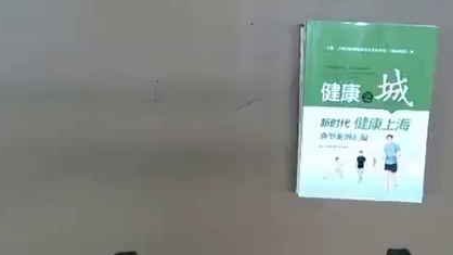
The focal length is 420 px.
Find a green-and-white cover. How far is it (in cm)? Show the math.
Location: (366, 73)
Endpoints: (362, 199), (370, 22)
Size in the image = sqrt((370 - 362)^2 + (199 - 22)^2) = 177 px
Real size: about 24.0 cm
Depth = focal length * real size / size in the image = 420 * 24.0 / 177 = 56.9 cm
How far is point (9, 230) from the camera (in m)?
0.616
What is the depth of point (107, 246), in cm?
62.3
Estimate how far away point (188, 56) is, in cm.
59.0
